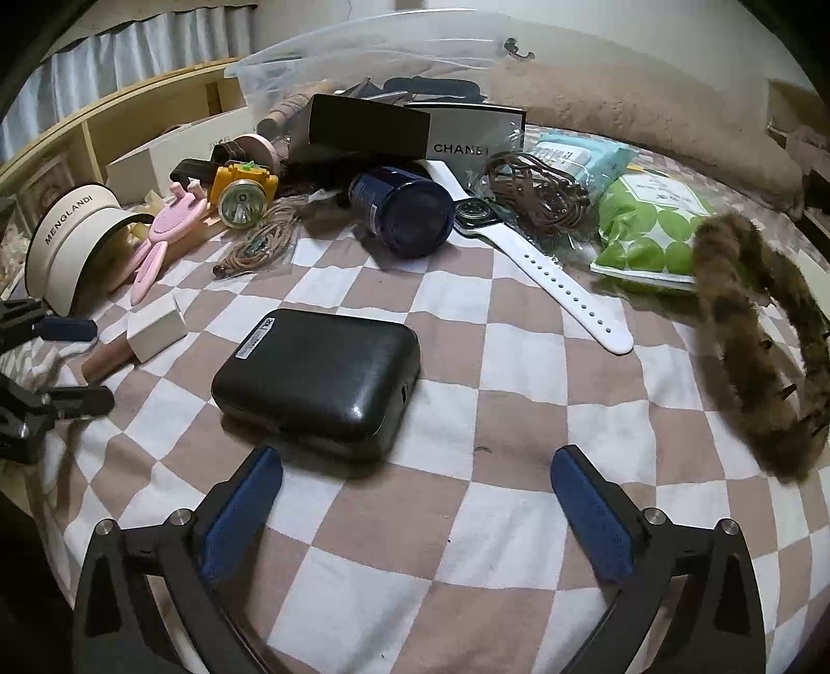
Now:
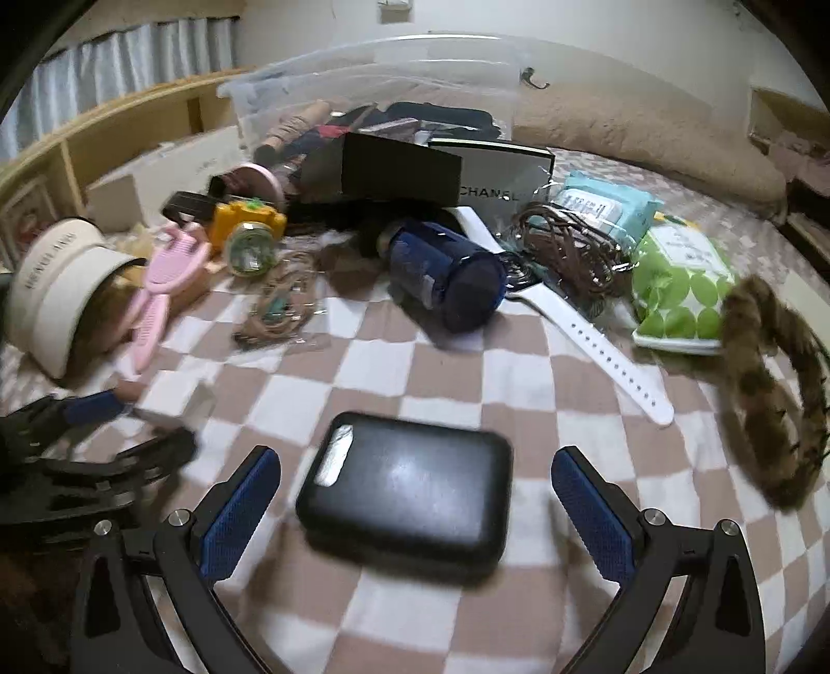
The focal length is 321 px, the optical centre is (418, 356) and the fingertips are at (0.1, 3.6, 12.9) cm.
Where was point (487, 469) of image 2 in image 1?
[380, 351]
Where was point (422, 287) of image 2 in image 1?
[370, 217]
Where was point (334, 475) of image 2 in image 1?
[249, 353]
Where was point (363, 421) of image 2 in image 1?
[287, 314]
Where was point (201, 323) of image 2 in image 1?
[192, 264]
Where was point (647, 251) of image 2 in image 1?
[615, 192]
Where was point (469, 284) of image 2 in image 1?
[409, 211]
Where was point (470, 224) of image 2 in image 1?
[438, 173]
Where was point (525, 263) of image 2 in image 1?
[489, 206]
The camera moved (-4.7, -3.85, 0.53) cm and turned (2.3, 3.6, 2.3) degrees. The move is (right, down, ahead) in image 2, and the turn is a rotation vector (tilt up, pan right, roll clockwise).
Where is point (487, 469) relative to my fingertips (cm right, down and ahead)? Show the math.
In image 1: (380, 351)
Lens distortion: small
Corrected for the turn = (380, 351) rotated by (-2.3, -3.6, -2.3) degrees = (359, 366)
Shift in x = 359 - 487 = -128 px
Pixels from centre = 359 - 418 = -59 px
Depth = (focal length * move right - pixels from centre * move ahead) / shift = (321 * (-4.7) - (-59) * 0.53) / (-128) = (-1508.7 - (-31.27)) / (-128) = -1477.43 / (-128) = 11.5 cm
Right of the camera ≈ 2.6 cm
Down from the camera ≈ 4.4 cm
Offset = (right, down, depth) - fingertips = (2.6, 4.4, 11.5) - (0.1, 3.6, 12.9) = (2.5, 0.8, -1.4) cm
Between the fingers? maybe
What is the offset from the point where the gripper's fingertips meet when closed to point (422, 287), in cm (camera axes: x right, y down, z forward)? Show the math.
In image 1: (370, 217)
Lens distortion: small
Corrected for the turn = (370, 217) rotated by (-2.3, -3.6, -2.3) degrees = (345, 233)
Shift in x = 345 - 422 = -77 px
Pixels from centre = 345 - 418 = -73 px
Depth = (focal length * move right - pixels from centre * move ahead) / shift = (321 * (-4.7) - (-73) * 0.53) / (-77) = (-1508.7 - (-38.69)) / (-77) = -1470.01 / (-77) = 19.1 cm
Right of the camera = (x - centre x) * depth / focal length = (422 - 418) * 19.1 / 321 = 0.2 cm
Down from the camera = (y - centre y) * depth / focal length = (287 - 356) * 19.1 / 321 = -4.1 cm
Offset = (right, down, depth) - fingertips = (0.2, -4.1, 19.1) - (0.1, 3.6, 12.9) = (0.1, -7.7, 6.2) cm
Between the fingers? no
